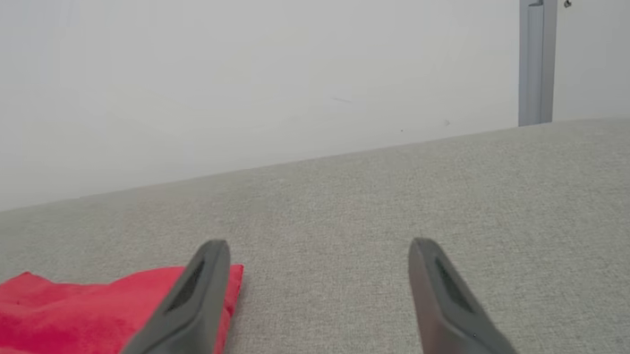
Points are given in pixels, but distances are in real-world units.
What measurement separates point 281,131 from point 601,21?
1.702 ft

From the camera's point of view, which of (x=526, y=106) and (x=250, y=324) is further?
(x=526, y=106)

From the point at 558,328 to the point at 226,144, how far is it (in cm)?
55.8

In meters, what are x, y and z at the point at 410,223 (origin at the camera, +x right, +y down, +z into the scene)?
(0.074, 0.036, 0.346)

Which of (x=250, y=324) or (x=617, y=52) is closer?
(x=250, y=324)

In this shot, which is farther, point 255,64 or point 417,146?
point 255,64

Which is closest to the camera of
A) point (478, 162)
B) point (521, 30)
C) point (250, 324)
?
point (250, 324)

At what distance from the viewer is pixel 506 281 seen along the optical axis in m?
0.28

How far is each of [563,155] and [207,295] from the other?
1.323 ft

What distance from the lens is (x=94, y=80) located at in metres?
0.67

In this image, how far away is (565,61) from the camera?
2.301 feet

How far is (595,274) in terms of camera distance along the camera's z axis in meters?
0.27

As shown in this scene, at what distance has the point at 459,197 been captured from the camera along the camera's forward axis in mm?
368

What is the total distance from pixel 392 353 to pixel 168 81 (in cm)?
55.1

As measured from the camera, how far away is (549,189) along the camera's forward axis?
1.169 ft

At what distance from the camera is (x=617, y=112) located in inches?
28.84

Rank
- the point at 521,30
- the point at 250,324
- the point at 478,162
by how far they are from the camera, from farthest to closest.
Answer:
the point at 521,30, the point at 478,162, the point at 250,324

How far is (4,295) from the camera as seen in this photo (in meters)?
0.31

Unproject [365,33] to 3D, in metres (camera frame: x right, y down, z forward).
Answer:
(0.072, -0.203, 0.627)

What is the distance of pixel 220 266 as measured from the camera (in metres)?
0.10

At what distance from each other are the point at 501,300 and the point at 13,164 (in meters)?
0.79

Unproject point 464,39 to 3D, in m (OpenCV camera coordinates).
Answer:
(0.212, -0.193, 0.626)

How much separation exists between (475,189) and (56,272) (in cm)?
36.9
